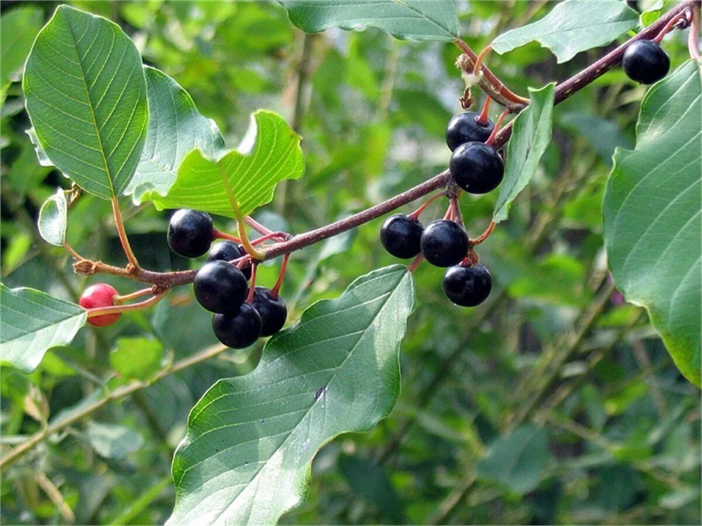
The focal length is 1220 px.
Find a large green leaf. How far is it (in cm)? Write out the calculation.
Position in the image: (88, 99)
Edge pixels: (68, 7), (107, 197)
Size in pixels = √((107 − 68)² + (197 − 7)²) = 194 px
Actual size ≈ 2.9 cm
Depth = focal length × actual size / size in pixels = 1220 × 2.9 / 194 = 18.2 cm
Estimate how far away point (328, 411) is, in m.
0.18
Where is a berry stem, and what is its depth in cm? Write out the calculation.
Position in the image: (126, 307)
Edge pixels: (88, 315), (165, 297)
Size in pixels = √((165 − 88)² + (315 − 297)²) = 79 px
Actual size ≈ 1.2 cm
Depth = focal length × actual size / size in pixels = 1220 × 1.2 / 79 = 18.5 cm
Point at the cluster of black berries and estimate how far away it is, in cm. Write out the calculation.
Position in the image: (446, 232)
Edge pixels: (443, 291), (476, 114)
Size in pixels = √((476 − 443)² + (291 − 114)²) = 180 px
Actual size ≈ 2.8 cm
Depth = focal length × actual size / size in pixels = 1220 × 2.8 / 180 = 19.0 cm
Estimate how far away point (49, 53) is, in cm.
18.1
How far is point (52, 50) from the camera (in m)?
0.18
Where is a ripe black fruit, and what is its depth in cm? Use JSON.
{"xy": [477, 168], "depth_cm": 17.8}
